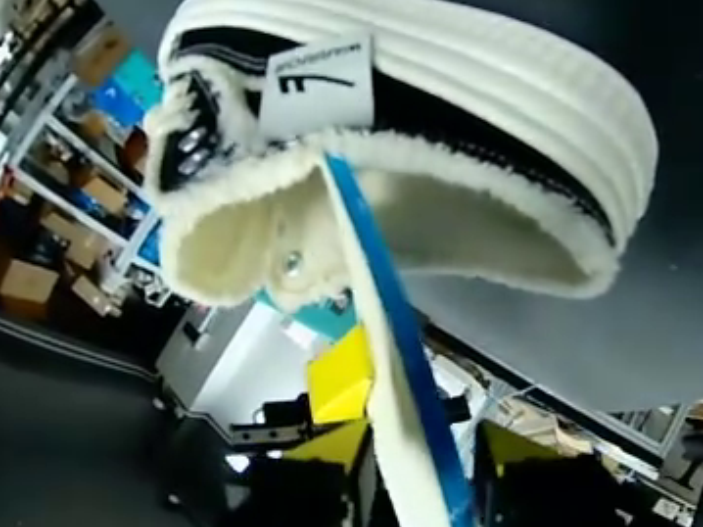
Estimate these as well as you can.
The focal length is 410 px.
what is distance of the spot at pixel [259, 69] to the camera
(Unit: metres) approximately 0.132 metres
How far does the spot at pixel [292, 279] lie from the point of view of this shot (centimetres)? approximately 18.4 centimetres
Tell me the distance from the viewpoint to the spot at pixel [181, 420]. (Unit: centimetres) approximately 453.5 centimetres
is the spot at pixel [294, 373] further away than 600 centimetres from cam no
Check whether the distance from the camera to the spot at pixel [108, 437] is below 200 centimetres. no
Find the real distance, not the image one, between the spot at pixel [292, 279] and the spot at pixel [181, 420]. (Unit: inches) approximately 205.0 inches
